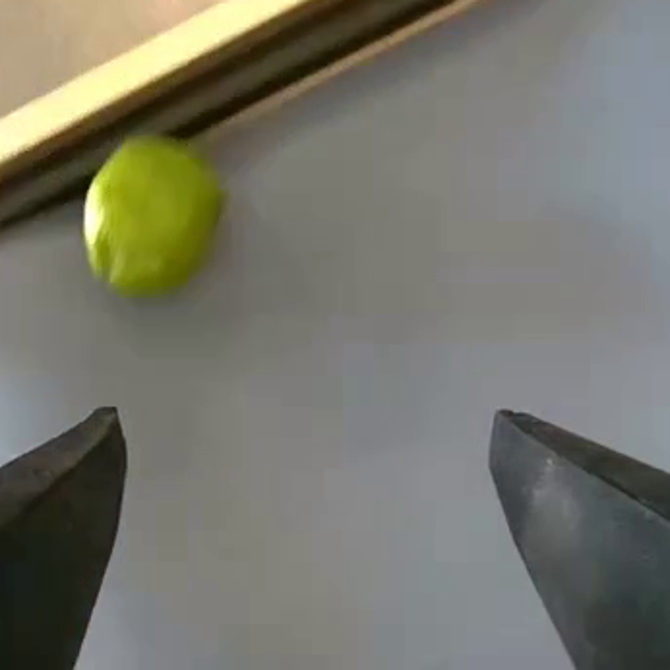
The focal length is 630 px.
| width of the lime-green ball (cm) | 4.4 |
